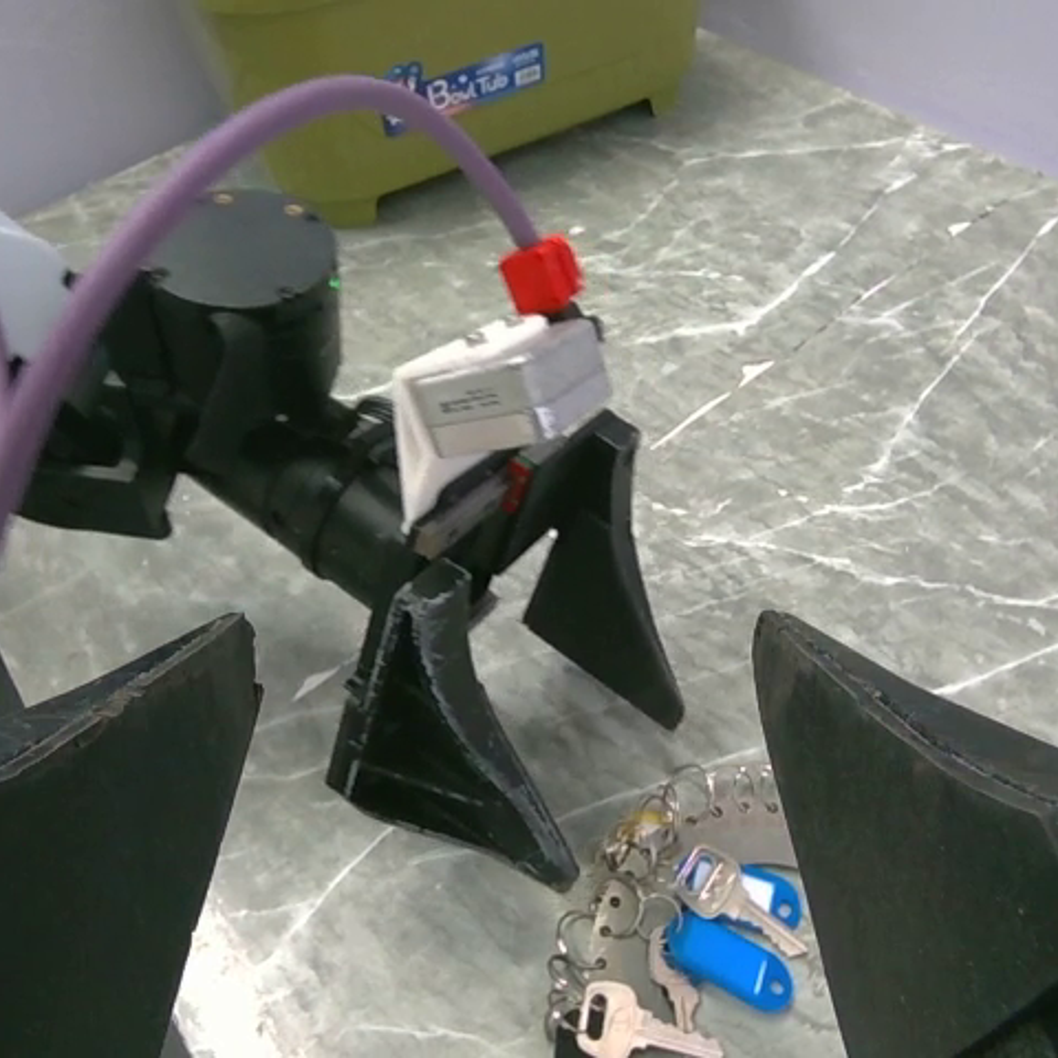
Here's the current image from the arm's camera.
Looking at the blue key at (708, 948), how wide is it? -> Approx. 2.0 cm.
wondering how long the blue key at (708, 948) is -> Approx. 4.9 cm.
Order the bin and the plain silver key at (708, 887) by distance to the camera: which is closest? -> The plain silver key.
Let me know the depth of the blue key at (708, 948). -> Approx. 31.9 cm.
